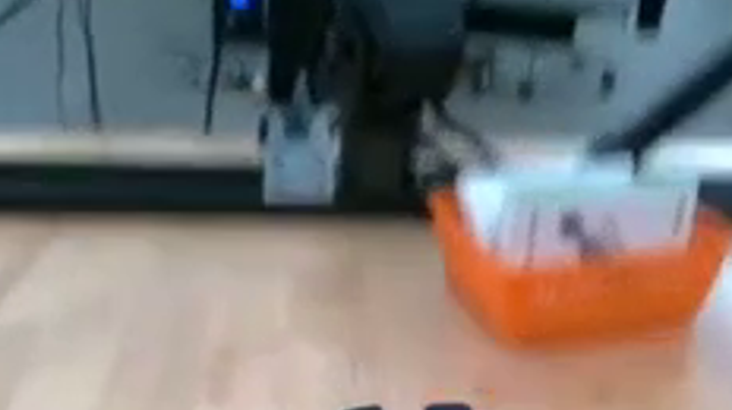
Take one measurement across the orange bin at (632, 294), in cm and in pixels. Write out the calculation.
Physical size ≈ 15.2 cm
Edge pixels: (444, 265), (712, 284)
Size in the image = √((712 − 444)² + (284 − 265)²) = 269 px
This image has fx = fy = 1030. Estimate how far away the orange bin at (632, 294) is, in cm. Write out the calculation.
Depth = focal length × physical size / size in the image = 1030 × 15.2 / 269 = 58.2 cm
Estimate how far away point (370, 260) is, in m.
0.670
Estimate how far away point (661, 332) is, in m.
0.590
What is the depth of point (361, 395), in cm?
52.8
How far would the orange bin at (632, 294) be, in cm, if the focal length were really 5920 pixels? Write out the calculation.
Depth = focal length × physical size / size in the image = 5920 × 15.2 / 269 = 334.5 cm
